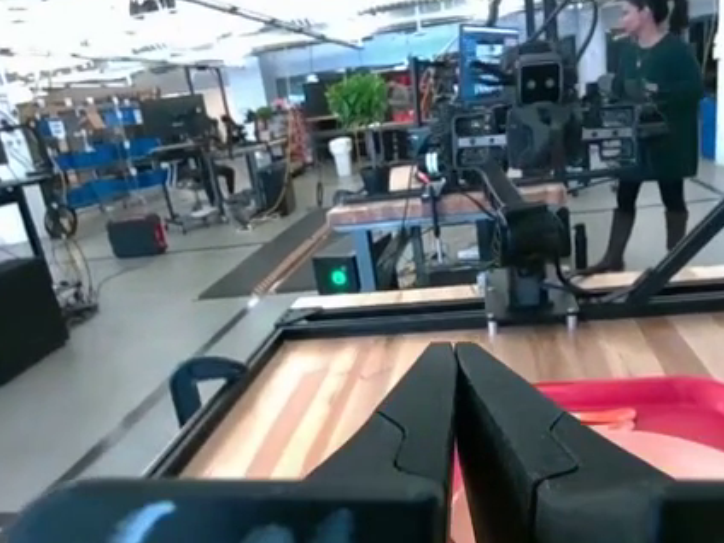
Between point [250, 122] and point [473, 333], which is further from where the shot was taken?
1. point [473, 333]
2. point [250, 122]
Answer:
2
Between point [81, 270] and point [255, 210], which is further from where the shot was taken?
1. point [255, 210]
2. point [81, 270]
Answer:
1
Between point [216, 313] and point [58, 239], which is further from where the shot was taken?
1. point [58, 239]
2. point [216, 313]
Answer:
1
Point [210, 321] closer than 3 m to the lens?
1. No
2. Yes
Answer:
1
how far between point [250, 122] and point [255, 210]
1. 0.6 m
2. 1.0 m
Answer:
2
